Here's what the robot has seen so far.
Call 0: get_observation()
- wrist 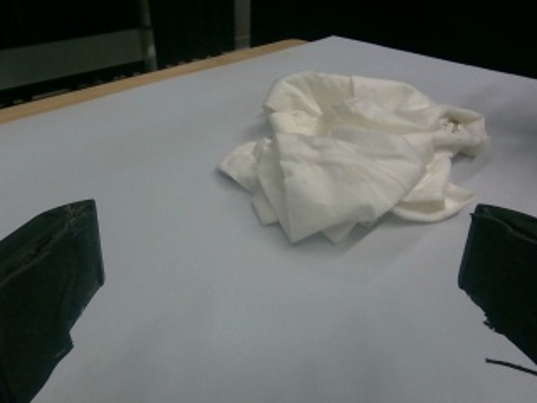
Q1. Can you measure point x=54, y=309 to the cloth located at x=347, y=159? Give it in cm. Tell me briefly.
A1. Roughly 19.4cm in a straight line.

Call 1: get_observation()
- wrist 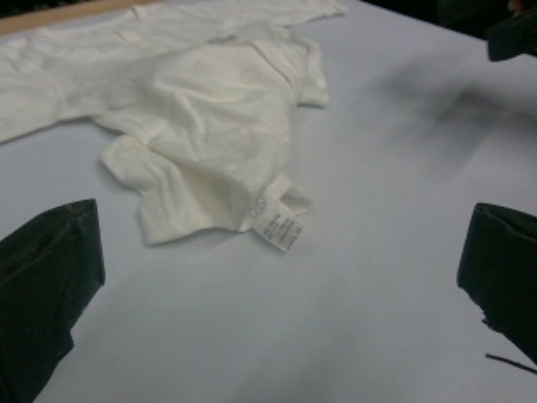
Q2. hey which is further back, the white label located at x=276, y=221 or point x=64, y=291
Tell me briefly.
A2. The white label located at x=276, y=221 is the farther one.

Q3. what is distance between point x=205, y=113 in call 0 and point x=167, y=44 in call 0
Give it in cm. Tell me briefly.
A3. 187.2cm or so.

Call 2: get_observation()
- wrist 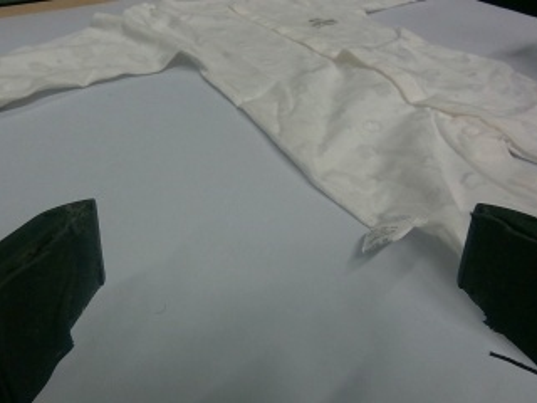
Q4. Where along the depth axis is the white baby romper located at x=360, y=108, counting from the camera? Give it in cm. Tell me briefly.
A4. Maybe 28.2cm.

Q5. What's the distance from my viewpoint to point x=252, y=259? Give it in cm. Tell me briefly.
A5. Roughly 17.2cm from the viewpoint.

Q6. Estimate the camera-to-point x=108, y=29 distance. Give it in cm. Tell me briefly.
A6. Roughly 33.8cm.

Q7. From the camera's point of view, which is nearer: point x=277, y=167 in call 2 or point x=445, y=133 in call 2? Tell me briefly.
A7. Pretty sure it's point x=277, y=167 in call 2.

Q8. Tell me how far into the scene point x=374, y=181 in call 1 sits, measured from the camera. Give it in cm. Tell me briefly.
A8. Around 25.2cm.

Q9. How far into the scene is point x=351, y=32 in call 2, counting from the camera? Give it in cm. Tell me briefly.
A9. It's 40.1cm away.

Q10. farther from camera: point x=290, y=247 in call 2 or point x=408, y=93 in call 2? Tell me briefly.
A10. Point x=408, y=93 in call 2 is more distant.

